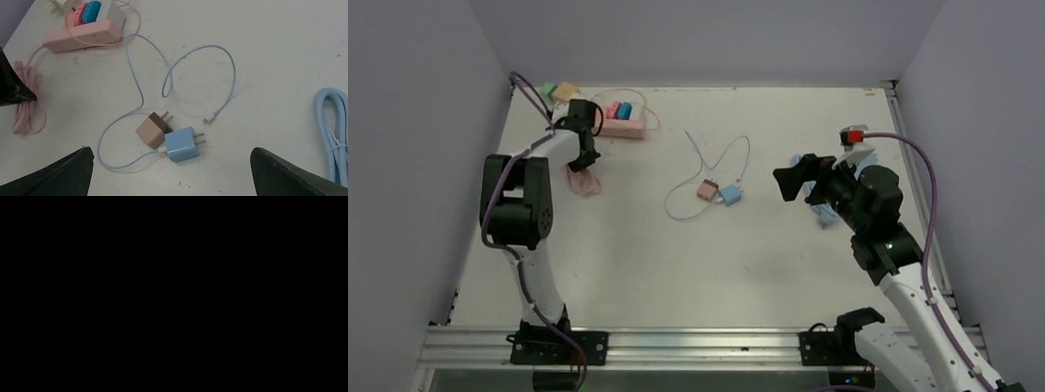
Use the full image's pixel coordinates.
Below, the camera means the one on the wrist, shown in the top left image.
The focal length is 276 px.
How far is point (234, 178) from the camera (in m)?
0.377
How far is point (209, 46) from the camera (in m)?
0.494
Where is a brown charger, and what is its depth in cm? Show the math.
Pixel: (152, 129)
Edges: (147, 118), (164, 135)
Size in the image = √((164 - 147)² + (135 - 118)²) = 24 px
Real size ≈ 4.0 cm
Distance = focal length · real size / size in the image = 276 · 4.0 / 24 = 46.0 cm
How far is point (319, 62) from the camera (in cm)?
40.6
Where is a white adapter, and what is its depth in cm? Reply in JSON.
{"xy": [113, 12], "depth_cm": 58.7}
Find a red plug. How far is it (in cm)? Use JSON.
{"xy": [75, 17], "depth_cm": 59.9}
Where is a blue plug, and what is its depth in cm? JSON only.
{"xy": [92, 12], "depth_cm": 58.5}
